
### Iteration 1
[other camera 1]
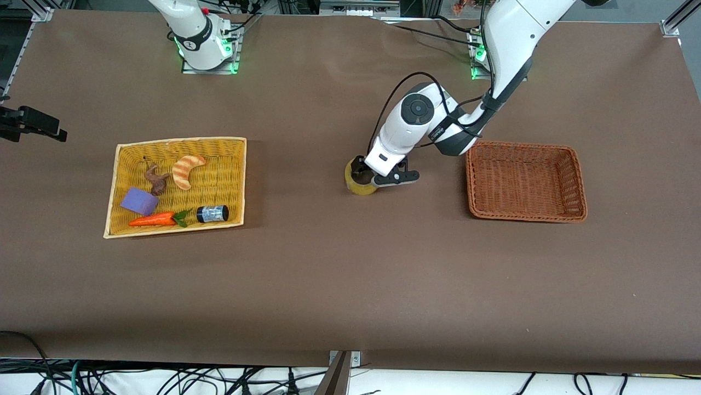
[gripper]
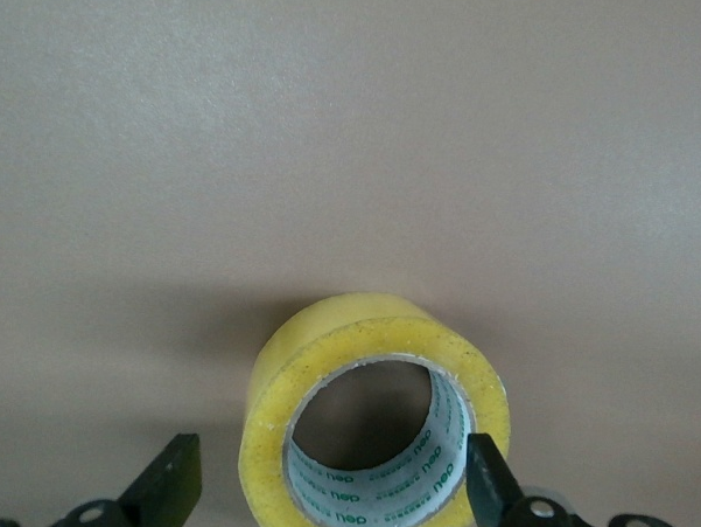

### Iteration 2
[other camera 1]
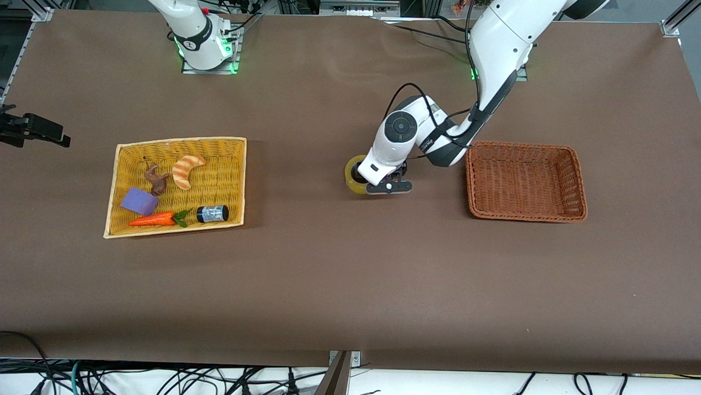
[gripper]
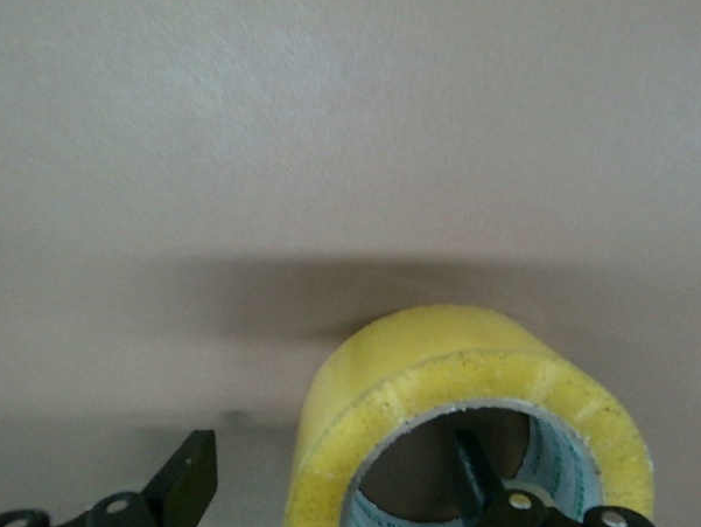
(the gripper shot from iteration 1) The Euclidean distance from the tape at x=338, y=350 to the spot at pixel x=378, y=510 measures 8.8 cm.
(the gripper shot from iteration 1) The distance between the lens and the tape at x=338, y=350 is 16.0 cm.
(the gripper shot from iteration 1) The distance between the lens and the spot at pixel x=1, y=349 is 18.6 cm.
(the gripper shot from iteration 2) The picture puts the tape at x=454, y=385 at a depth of 11.4 cm.
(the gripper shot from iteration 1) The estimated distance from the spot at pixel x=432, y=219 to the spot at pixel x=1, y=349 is 19.2 cm.
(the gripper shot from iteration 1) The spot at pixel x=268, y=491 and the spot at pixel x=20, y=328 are 12.0 cm apart.
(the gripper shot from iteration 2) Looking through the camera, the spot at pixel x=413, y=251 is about 15.9 cm away.
